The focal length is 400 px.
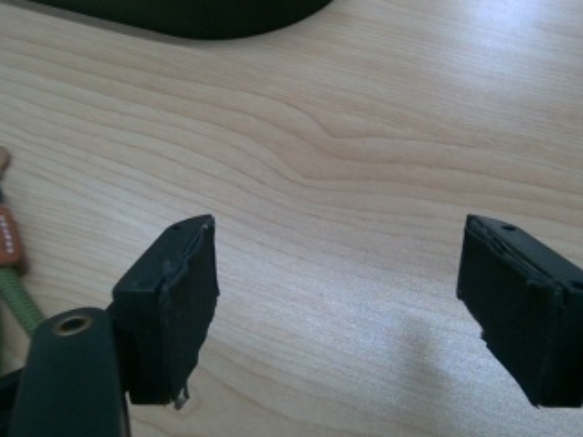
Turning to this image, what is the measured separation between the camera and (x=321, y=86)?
0.634 ft

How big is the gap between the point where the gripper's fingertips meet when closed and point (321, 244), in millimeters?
39

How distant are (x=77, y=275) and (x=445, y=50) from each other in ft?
0.649

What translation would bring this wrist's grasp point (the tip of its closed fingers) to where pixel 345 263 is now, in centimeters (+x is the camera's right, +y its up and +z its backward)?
(0.8, -1.0, -3.4)

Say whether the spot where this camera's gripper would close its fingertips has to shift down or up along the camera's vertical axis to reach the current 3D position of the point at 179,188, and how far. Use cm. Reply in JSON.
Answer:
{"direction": "up", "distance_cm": 1.9}

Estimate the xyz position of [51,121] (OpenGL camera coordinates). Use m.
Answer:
(-0.119, 0.049, -0.200)

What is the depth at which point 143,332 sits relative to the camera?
2.66 inches

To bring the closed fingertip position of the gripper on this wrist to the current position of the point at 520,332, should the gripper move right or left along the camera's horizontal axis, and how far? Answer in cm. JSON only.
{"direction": "right", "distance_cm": 3.2}

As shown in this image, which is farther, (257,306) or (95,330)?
(257,306)

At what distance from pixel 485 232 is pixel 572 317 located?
0.027m

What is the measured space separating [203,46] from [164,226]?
0.112 m

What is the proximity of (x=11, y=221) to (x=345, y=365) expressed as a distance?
14.2 centimetres

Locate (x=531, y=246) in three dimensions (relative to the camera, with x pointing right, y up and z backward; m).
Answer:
(0.049, -0.006, -0.079)

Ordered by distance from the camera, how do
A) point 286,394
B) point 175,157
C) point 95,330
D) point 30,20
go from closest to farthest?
point 95,330
point 286,394
point 175,157
point 30,20

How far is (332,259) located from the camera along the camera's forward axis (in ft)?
0.485

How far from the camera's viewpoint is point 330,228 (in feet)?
0.506

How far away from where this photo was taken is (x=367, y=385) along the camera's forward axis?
0.125 meters

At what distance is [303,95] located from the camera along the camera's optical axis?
7.53 inches

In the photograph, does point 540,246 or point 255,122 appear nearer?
point 540,246

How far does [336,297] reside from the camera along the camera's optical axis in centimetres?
14.0

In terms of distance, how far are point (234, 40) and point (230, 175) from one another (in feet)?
0.299

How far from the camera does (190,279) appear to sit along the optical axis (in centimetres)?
7.9

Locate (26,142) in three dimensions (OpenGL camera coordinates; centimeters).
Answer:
(-12.8, 3.7, -19.4)

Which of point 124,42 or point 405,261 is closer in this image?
point 405,261

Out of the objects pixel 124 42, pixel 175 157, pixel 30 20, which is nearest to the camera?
pixel 175 157

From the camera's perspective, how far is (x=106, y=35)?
0.231 m

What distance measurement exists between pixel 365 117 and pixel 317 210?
0.053 metres
